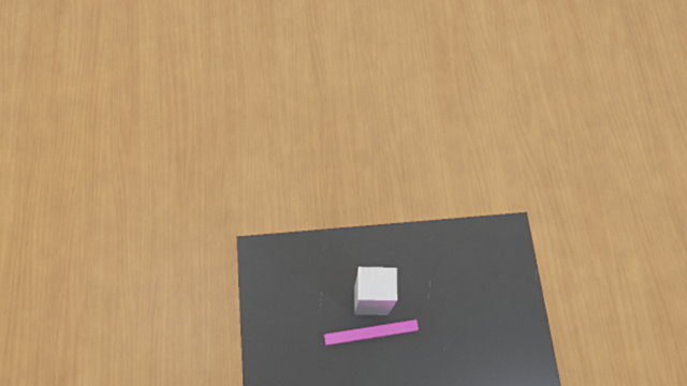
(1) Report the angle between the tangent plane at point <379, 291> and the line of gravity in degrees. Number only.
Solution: 90
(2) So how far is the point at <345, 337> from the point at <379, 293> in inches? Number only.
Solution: 6.1
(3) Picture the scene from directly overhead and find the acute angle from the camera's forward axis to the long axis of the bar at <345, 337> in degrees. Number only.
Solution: 76
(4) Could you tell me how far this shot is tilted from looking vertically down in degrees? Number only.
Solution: 19
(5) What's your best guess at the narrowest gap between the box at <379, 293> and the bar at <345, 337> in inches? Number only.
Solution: 0.7
